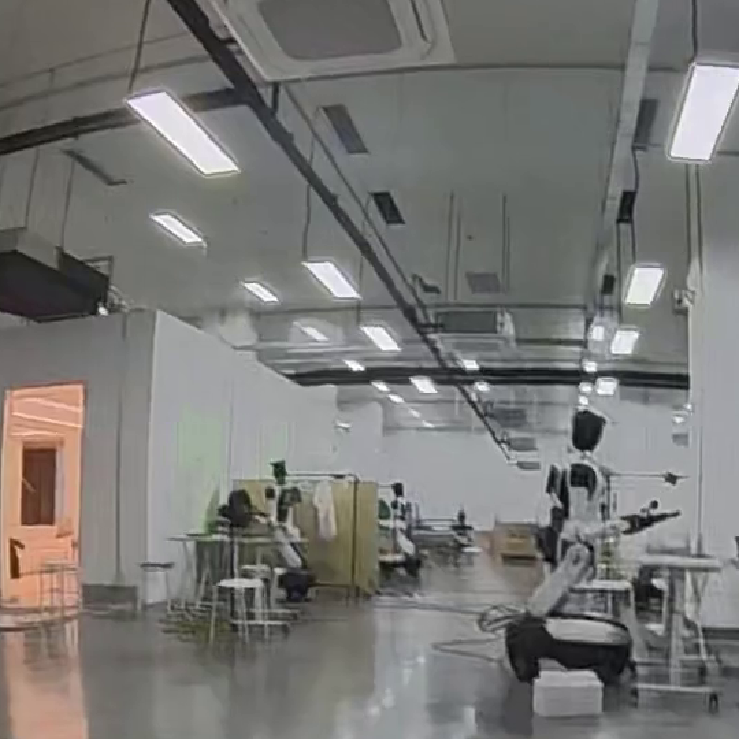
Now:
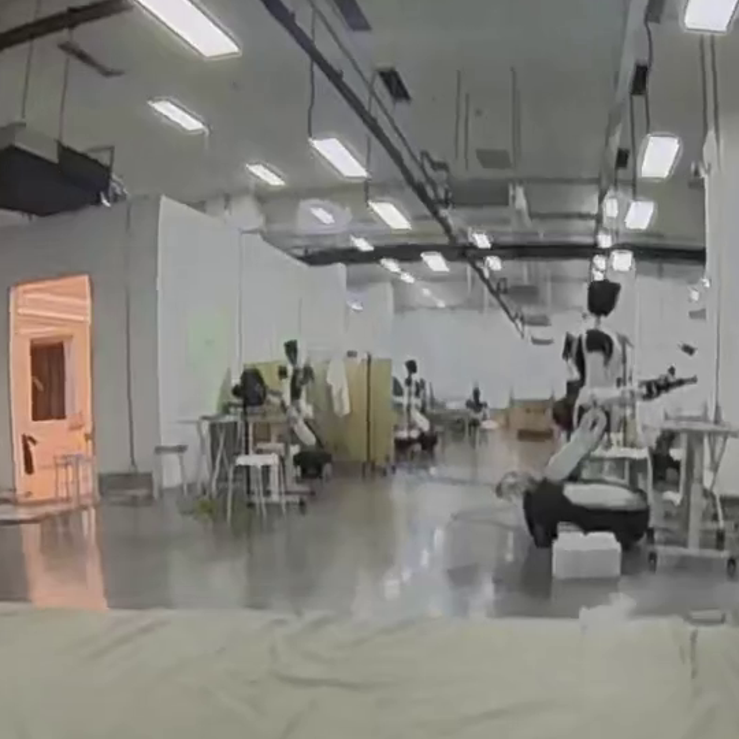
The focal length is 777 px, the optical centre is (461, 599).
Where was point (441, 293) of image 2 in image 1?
[429, 415]
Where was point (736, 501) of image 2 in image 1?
[718, 632]
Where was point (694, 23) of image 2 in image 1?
[679, 153]
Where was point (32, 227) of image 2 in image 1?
[30, 332]
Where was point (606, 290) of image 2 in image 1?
[591, 424]
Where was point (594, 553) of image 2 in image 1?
[576, 690]
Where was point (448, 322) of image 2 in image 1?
[434, 443]
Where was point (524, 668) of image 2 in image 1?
out of view
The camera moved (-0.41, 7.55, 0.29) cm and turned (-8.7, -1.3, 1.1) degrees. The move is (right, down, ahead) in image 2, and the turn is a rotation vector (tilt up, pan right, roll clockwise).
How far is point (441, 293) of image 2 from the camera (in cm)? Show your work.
In image 1: (429, 415)
Lens distortion: too large to triangulate
Depth ≈ 716.9 cm
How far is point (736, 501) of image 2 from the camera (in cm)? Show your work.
In image 1: (718, 632)
Lens distortion: too large to triangulate
Depth ≈ 529.5 cm
